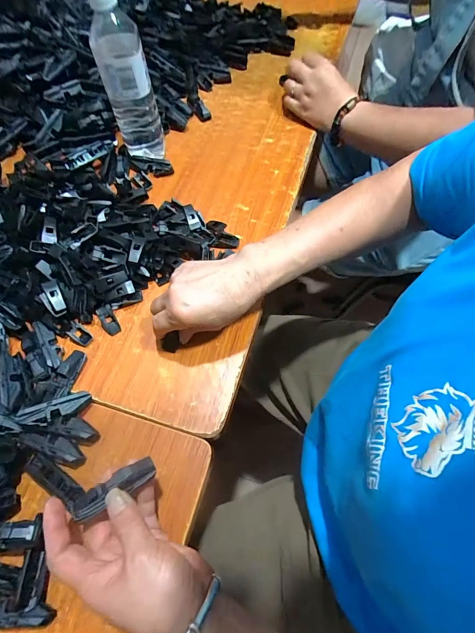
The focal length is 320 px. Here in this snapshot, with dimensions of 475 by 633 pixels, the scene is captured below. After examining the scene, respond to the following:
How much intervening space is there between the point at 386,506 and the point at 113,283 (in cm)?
37.1

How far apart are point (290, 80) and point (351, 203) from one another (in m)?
0.364

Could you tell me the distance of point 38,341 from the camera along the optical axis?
388 mm

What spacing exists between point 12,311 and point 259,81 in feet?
2.025

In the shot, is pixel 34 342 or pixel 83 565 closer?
pixel 83 565

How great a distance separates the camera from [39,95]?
581 millimetres

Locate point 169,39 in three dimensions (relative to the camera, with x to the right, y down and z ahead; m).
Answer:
(-0.138, -0.553, 0.673)

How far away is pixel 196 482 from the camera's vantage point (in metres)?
0.332

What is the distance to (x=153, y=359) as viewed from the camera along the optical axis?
39.4cm

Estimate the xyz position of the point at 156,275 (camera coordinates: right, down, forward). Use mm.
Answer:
(-112, -56, 448)

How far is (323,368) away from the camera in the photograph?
475 mm

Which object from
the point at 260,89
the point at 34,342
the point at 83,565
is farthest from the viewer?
the point at 260,89

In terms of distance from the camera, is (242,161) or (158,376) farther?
(242,161)

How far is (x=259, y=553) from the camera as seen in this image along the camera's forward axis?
40.4 cm

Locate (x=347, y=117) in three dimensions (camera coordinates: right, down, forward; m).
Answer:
(0.174, -0.314, 0.532)

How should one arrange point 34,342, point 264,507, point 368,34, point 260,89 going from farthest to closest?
point 368,34 > point 260,89 > point 264,507 > point 34,342

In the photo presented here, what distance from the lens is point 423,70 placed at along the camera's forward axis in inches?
20.43

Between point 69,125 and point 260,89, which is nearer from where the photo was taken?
point 69,125

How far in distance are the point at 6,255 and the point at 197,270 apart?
0.297 meters

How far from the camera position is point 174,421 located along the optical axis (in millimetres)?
356

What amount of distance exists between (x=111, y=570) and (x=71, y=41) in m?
0.837

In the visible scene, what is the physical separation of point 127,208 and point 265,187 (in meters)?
0.217

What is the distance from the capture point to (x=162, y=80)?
636 mm
